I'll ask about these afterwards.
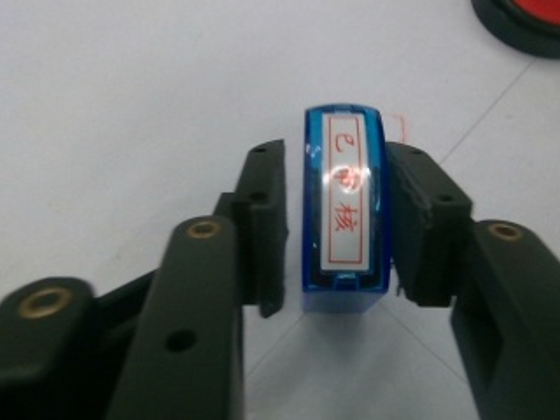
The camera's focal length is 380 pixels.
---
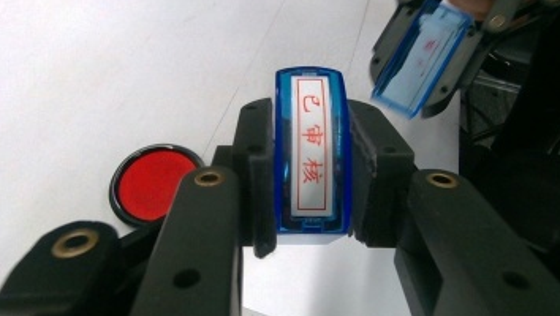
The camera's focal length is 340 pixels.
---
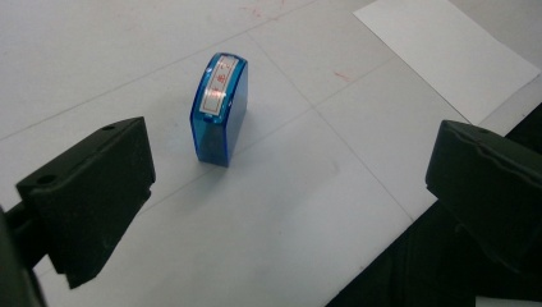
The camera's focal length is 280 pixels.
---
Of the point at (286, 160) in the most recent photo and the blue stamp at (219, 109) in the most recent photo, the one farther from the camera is the point at (286, 160) in the most recent photo.
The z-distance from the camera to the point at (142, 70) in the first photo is 17.1 cm.
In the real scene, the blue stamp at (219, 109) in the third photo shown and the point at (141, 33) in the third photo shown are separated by 13.9 cm, point to point.
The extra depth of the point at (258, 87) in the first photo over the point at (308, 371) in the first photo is 3.8 cm.
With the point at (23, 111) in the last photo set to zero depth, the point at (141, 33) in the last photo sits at 4.0 cm.
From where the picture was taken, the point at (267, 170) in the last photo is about 18.6 cm away.
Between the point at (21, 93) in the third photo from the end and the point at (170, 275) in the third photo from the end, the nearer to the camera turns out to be the point at (170, 275) in the third photo from the end.
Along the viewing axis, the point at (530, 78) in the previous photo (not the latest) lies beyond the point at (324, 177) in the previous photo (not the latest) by 26.5 cm.
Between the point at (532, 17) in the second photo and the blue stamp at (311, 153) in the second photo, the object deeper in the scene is the point at (532, 17) in the second photo.
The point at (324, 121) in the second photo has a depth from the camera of 10.2 cm.
